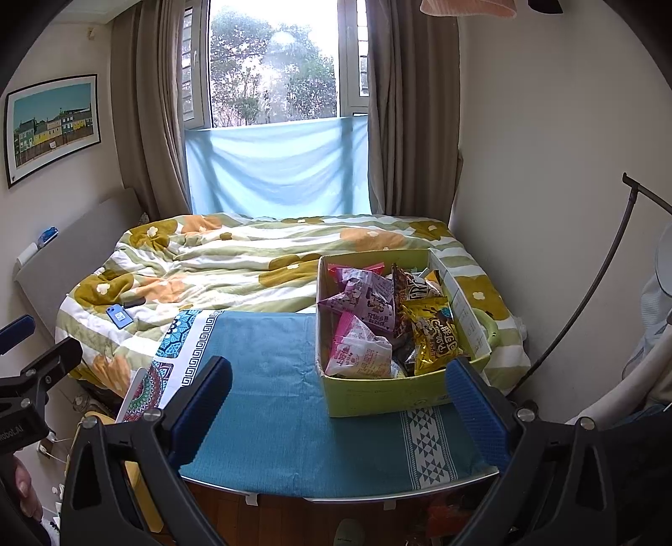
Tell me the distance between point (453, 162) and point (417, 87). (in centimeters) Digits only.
49.5
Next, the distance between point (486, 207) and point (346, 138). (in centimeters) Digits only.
91.2
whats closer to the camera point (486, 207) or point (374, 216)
point (486, 207)
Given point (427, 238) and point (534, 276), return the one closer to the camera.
point (534, 276)
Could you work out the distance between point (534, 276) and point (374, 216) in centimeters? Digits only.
91.4
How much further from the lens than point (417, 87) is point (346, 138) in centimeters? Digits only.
32.0
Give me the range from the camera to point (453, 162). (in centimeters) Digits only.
126.4
